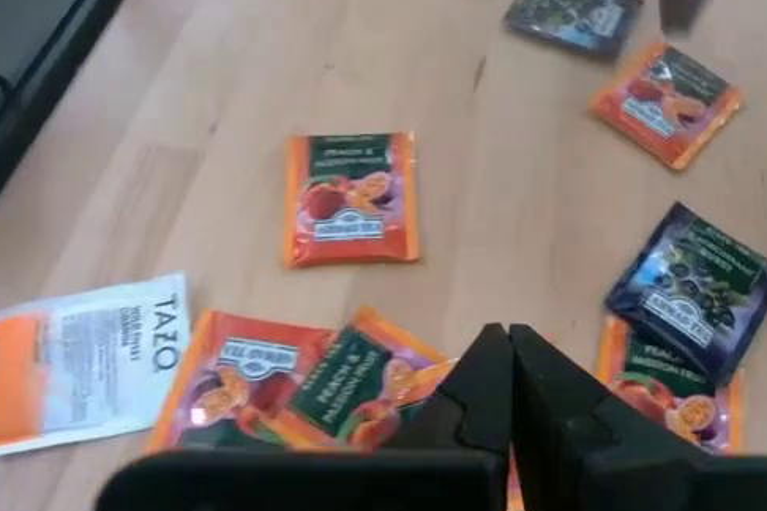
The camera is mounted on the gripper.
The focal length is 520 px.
the dark tea sachet at (693, 292) width, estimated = 6.4 cm
the orange-edged sachet at (351, 175) width = 6.4 cm
